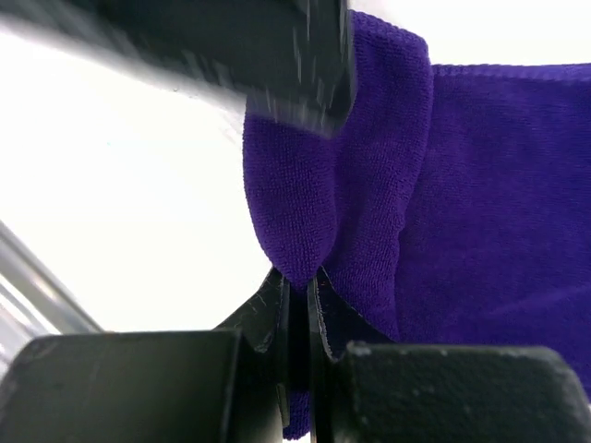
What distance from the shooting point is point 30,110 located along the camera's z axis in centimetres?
20.1

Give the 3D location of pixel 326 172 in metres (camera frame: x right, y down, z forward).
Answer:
(0.008, -0.020, 0.129)

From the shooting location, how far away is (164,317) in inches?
8.13

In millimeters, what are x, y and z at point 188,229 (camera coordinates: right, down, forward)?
(-61, 1, 195)

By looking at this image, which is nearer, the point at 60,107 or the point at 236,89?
the point at 236,89

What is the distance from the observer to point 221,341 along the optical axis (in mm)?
34

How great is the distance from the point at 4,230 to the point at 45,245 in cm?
2.8

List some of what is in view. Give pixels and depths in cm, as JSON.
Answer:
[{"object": "purple towel", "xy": [305, 202], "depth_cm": 12.1}]

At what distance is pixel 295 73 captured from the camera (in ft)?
0.288

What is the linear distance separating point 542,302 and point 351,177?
0.100m

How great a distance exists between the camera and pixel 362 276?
14.0 centimetres

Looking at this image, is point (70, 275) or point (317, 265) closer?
point (317, 265)

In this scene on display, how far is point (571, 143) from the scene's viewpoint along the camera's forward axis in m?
0.151

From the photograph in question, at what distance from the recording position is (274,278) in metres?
0.122

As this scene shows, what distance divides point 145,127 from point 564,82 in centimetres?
19.8

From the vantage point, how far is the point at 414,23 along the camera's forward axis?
0.527ft

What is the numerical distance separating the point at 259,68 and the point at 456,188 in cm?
10.8

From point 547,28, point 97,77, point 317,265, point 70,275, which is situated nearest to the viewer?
point 317,265
